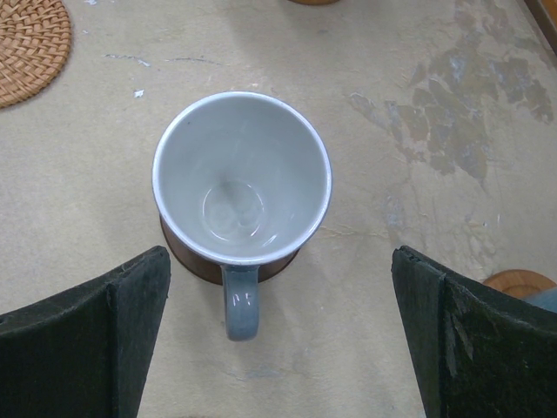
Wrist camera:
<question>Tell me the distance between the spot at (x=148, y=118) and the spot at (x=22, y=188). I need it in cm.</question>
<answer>8.2</answer>
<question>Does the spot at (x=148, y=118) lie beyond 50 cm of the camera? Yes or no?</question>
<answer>No.</answer>
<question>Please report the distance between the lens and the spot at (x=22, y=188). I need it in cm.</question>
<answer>21.8</answer>
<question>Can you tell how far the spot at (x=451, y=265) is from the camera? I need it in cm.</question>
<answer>25.4</answer>
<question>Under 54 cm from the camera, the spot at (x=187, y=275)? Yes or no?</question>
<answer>Yes.</answer>
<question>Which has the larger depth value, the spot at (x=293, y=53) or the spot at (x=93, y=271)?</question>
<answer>spot at (x=293, y=53)</answer>
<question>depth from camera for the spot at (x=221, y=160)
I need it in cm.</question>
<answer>19.9</answer>
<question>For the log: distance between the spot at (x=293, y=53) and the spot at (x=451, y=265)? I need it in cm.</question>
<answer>18.3</answer>
